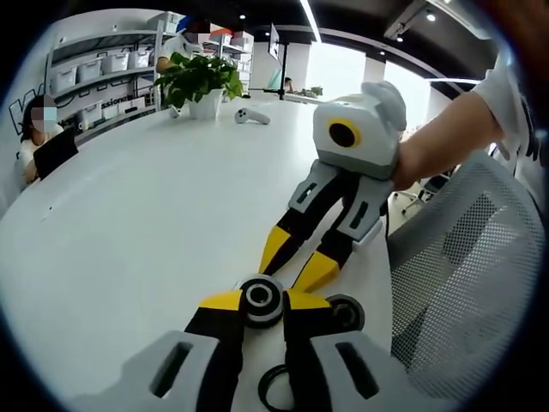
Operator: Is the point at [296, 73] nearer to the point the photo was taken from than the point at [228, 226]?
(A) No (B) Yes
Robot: A
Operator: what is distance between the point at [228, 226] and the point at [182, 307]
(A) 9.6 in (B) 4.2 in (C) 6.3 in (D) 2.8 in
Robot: B
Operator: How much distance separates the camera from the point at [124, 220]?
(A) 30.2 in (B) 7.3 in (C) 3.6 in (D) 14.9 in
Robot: B
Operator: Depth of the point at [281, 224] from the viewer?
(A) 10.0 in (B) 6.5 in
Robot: B
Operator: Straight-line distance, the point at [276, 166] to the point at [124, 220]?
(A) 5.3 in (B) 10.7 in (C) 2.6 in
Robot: B
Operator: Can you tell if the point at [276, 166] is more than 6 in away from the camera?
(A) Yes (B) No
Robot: A
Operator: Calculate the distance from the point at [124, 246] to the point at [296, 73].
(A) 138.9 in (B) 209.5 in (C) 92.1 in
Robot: B
